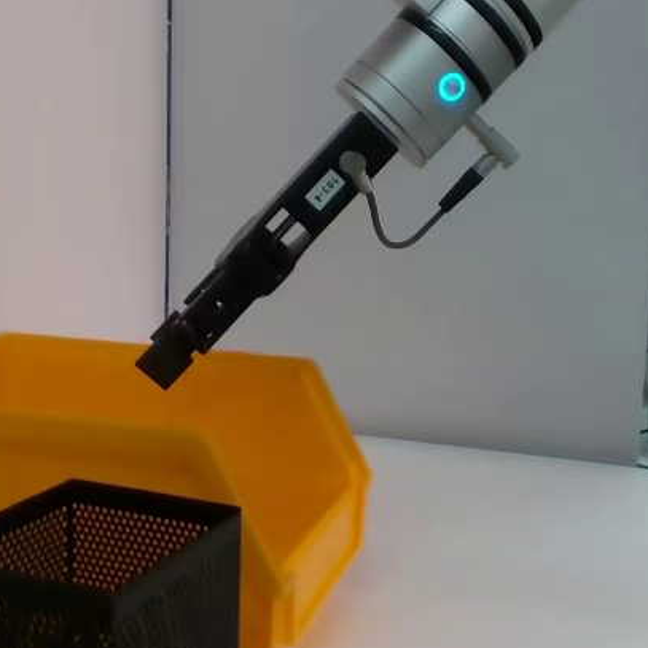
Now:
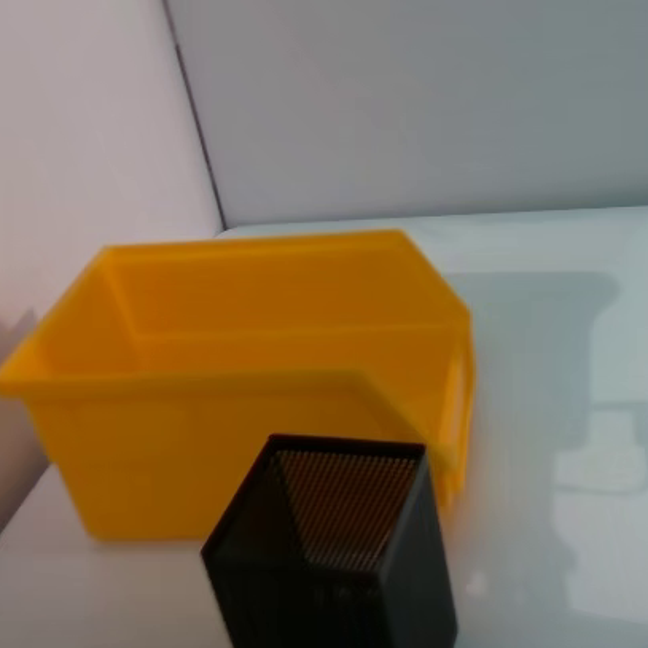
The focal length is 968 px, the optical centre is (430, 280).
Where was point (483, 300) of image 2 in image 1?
[404, 508]
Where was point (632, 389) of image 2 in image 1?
[542, 609]
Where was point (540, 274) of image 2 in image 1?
[475, 497]
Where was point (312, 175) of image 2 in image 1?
hidden
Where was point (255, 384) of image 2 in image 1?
[83, 440]
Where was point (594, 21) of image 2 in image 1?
[574, 262]
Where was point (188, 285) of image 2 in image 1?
[74, 386]
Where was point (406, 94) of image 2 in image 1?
[378, 303]
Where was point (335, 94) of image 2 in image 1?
[307, 291]
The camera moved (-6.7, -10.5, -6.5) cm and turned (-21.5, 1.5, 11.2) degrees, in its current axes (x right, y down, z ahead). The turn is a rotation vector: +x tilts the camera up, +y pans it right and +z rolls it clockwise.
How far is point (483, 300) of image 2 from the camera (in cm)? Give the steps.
In image 1: (404, 508)
Lens distortion: small
With the camera's turn undone = (404, 508) rotated by (21.5, -1.5, -11.2) degrees = (388, 145)
Shift in y = 145 - 300 = -155 px
Pixels from centre = 145 - 280 = -135 px
Depth = (focal length * move down - pixels from centre * move ahead) / shift = (968 * (-10.5) - (-135) * (-6.5)) / (-155) = (-10164 - 877.5) / (-155) = -11041.5 / (-155) = 71.2 cm
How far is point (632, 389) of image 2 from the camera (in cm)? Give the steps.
In image 1: (542, 609)
Lens distortion: small
With the camera's turn undone = (542, 609) rotated by (21.5, -1.5, -11.2) degrees = (535, 212)
Shift in y = 212 - 389 = -177 px
Pixels from centre = 212 - 280 = -68 px
Depth = (focal length * move down - pixels from centre * move ahead) / shift = (968 * (-10.5) - (-68) * (-6.5)) / (-177) = (-10164 - 442) / (-177) = -10606 / (-177) = 59.9 cm
